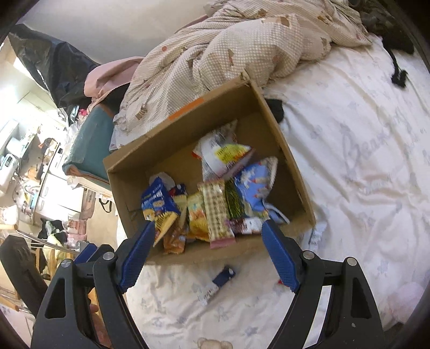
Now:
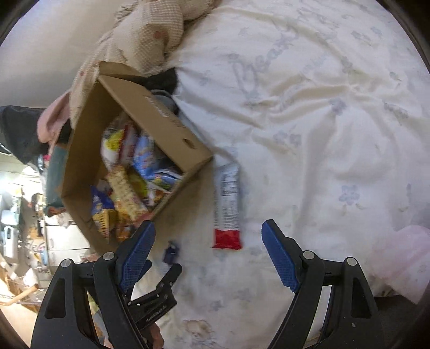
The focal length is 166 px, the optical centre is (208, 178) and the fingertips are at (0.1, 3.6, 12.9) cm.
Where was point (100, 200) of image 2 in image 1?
[162, 198]
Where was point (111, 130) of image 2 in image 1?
[221, 136]
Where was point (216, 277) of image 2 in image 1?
[266, 308]
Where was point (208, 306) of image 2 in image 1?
[242, 331]
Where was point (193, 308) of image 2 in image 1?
[222, 329]
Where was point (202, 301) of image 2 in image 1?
[238, 325]
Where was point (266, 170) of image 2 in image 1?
[343, 235]
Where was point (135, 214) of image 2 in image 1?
[219, 235]
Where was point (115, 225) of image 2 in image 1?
[172, 231]
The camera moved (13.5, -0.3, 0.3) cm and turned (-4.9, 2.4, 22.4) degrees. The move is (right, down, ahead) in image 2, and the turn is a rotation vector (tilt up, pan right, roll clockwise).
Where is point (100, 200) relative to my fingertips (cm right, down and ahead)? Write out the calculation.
Same point in image 1: (162, 198)
Lens distortion: too large to triangulate
Depth by eye ≈ 26.6 cm
Right of the camera ≈ -20.7 cm
Down from the camera ≈ 4.3 cm
From the fingertips = (right, down, depth) - fingertips = (-20.7, 4.3, 26.6) - (0.1, 3.6, 12.9) = (-20.8, 0.7, 13.7) cm
Would the fingertips close on that exact spot? no
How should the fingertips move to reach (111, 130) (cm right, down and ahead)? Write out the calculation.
Same point in image 1: (221, 136)
Lens distortion: too large to triangulate
Depth by eye ≈ 22.2 cm
Right of the camera ≈ -15.3 cm
Down from the camera ≈ -7.7 cm
From the fingertips = (right, down, depth) - fingertips = (-15.3, -7.7, 22.2) - (0.1, 3.6, 12.9) = (-15.4, -11.3, 9.3) cm
Would the fingertips close on that exact spot? no
